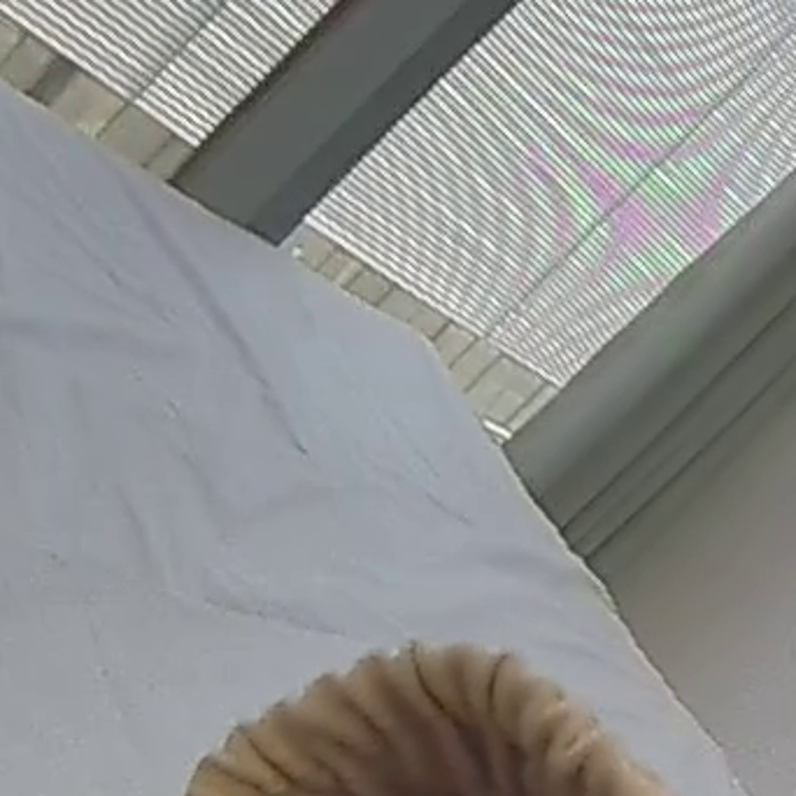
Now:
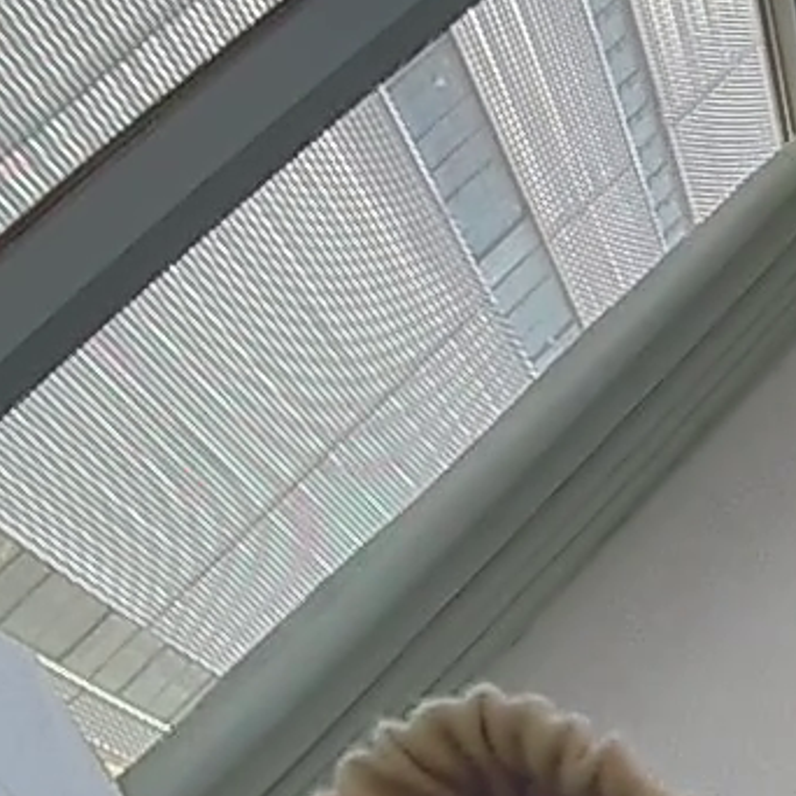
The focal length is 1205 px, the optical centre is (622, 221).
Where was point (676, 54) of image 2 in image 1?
out of view
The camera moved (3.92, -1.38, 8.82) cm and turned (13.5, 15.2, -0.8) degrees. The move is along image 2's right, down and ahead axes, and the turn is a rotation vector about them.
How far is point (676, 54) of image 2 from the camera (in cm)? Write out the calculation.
Same point in image 1: out of view, so can't triangulate
Depth by eye ~ 202.2 cm
